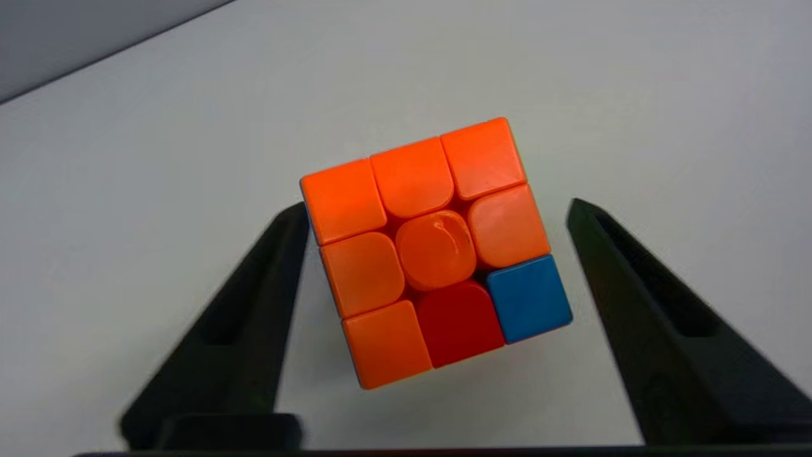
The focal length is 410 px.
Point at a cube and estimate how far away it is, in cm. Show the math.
Location: (424, 211)
Endpoints: (401, 146), (468, 358)
Size in pixels = sqrt((468 - 401)**2 + (358 - 146)**2) = 222 px
Real size ~ 5.6 cm
Depth = focal length * real size / size in pixels = 410 * 5.6 / 222 = 10.3 cm
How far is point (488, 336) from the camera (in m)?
0.101
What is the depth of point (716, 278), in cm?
16.7
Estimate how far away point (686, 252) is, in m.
0.167
